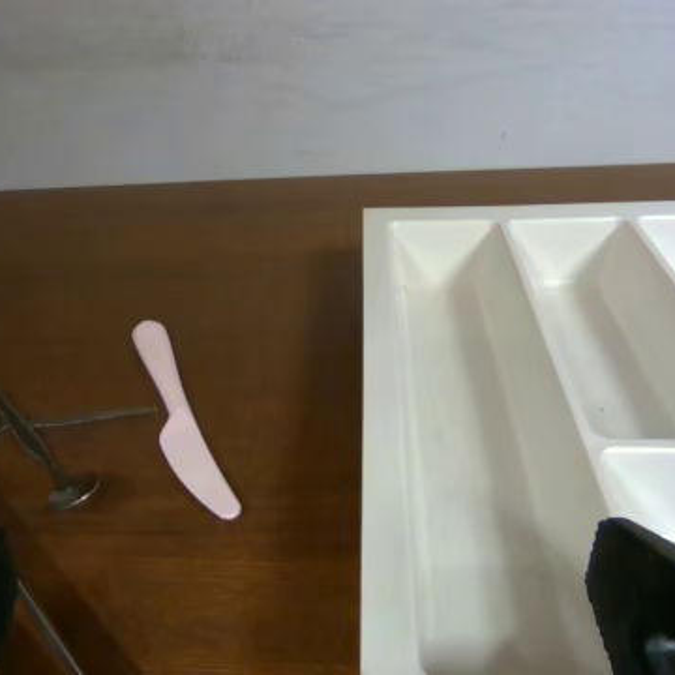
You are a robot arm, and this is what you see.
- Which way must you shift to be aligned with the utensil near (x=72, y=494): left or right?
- left
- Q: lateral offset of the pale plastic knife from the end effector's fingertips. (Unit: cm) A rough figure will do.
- 7 cm left
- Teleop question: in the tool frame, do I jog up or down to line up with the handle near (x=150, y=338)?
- down
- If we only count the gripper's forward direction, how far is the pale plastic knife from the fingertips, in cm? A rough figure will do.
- 20 cm
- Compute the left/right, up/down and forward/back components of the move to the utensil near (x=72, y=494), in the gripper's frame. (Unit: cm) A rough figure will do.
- 12 cm left, 13 cm down and 17 cm forward
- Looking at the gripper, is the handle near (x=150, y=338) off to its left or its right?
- left
